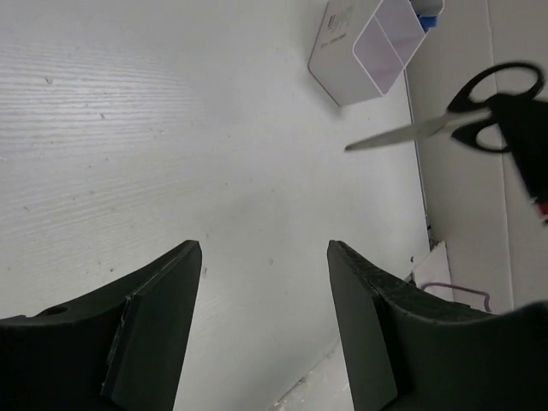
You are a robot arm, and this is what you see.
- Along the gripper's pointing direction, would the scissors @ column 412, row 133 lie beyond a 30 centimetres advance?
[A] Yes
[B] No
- [B]
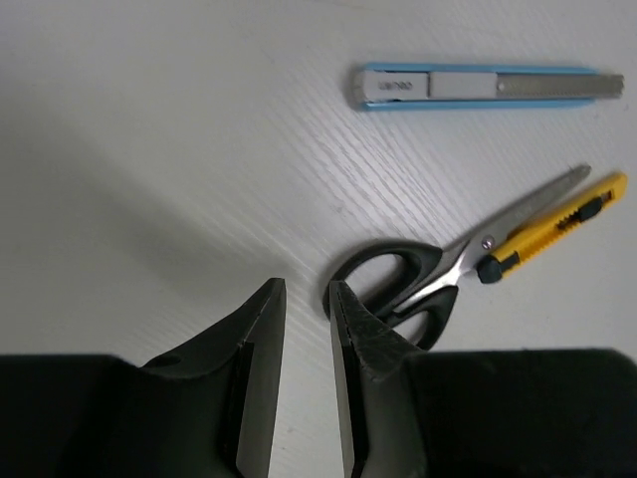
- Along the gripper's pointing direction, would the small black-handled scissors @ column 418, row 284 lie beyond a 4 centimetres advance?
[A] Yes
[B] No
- [B]
